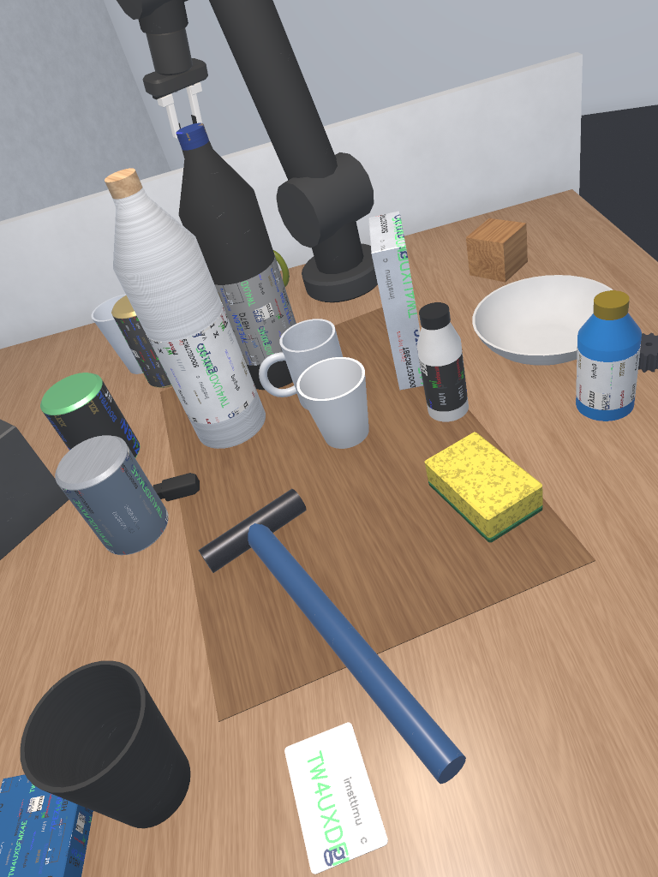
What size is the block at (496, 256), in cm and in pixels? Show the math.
Physical size: about 8.6 cm
Edges: (496, 219), (496, 280)
Size in the image = 280 - 219 = 61 px
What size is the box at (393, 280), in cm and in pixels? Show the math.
Physical size: about 19.7 cm
Edges: (382, 215), (412, 387)
Size in the image = sqrt((412 - 382)^2 + (387 - 215)^2) = 175 px
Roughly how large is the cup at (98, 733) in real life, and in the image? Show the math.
Physical size: about 12.3 cm
Edges: (34, 707), (189, 770)
Size in the image = sqrt((189 - 34)^2 + (770 - 707)^2) = 167 px
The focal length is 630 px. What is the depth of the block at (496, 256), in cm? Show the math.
Distance from the camera = focal length * physical size / size in the image = 630 * 8.6 / 61 = 88.8 cm
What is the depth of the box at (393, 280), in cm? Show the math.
Distance from the camera = focal length * physical size / size in the image = 630 * 19.7 / 175 = 70.9 cm
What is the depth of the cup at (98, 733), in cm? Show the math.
Distance from the camera = focal length * physical size / size in the image = 630 * 12.3 / 167 = 46.4 cm
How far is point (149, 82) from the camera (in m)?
0.99
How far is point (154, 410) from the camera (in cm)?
85.1
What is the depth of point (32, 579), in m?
0.67
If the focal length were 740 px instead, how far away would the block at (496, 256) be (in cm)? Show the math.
Distance from the camera = focal length * physical size / size in the image = 740 * 8.6 / 61 = 104.3 cm
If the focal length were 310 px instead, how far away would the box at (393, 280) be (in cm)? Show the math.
Distance from the camera = focal length * physical size / size in the image = 310 * 19.7 / 175 = 34.9 cm
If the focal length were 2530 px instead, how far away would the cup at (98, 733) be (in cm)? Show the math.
Distance from the camera = focal length * physical size / size in the image = 2530 * 12.3 / 167 = 186.3 cm
